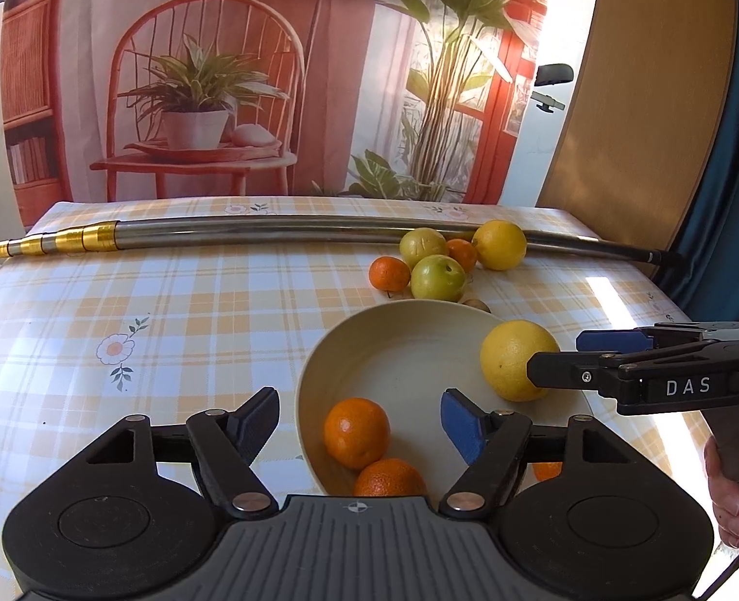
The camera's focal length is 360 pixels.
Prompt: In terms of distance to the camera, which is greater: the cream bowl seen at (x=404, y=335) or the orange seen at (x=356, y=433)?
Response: The cream bowl

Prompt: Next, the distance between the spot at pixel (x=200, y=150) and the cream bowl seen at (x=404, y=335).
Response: Roughly 626 millimetres

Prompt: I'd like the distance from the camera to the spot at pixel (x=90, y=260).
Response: Roughly 283 millimetres

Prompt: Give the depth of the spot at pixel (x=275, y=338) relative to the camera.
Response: Roughly 257 millimetres

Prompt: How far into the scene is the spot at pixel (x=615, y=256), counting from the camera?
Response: Roughly 492 millimetres

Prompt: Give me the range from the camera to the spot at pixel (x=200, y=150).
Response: Roughly 643 millimetres

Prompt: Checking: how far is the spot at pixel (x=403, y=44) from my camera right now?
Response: Roughly 589 millimetres

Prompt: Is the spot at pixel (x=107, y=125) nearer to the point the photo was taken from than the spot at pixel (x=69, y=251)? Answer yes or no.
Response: No

